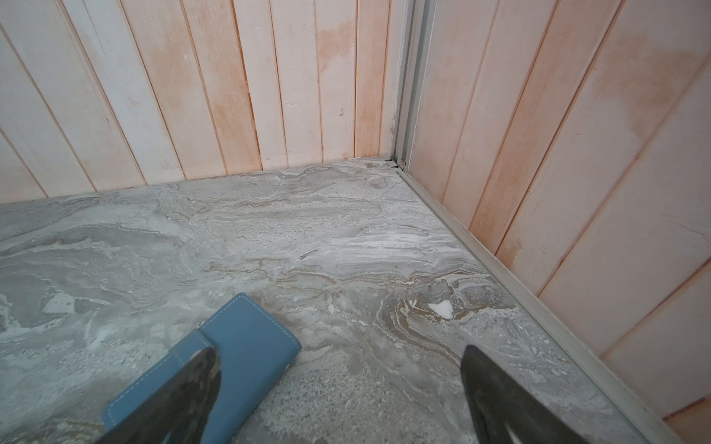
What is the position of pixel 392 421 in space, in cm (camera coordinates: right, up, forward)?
(2.4, -12.5, 17.1)

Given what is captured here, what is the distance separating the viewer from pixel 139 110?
36.5 centimetres

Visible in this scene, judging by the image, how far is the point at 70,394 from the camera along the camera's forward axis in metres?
0.167

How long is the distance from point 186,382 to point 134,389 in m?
0.138

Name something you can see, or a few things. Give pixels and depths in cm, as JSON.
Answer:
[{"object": "slate-blue card holder", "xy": [252, 338], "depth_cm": 18.4}]

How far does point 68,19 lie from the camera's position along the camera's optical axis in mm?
293

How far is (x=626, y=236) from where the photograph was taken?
0.229m

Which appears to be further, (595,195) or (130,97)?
(130,97)

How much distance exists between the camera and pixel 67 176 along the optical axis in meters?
0.375

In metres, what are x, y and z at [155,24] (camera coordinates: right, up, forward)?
(-0.278, 0.259, 0.323)

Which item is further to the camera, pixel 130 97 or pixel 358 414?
pixel 130 97

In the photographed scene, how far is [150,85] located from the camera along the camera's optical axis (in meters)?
0.354

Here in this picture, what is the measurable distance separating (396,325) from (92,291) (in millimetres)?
297

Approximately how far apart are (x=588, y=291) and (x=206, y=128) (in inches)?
21.52

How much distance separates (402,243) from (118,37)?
0.464 metres

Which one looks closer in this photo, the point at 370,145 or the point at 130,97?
the point at 130,97

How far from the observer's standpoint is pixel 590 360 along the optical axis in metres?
0.259

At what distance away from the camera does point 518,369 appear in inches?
7.99
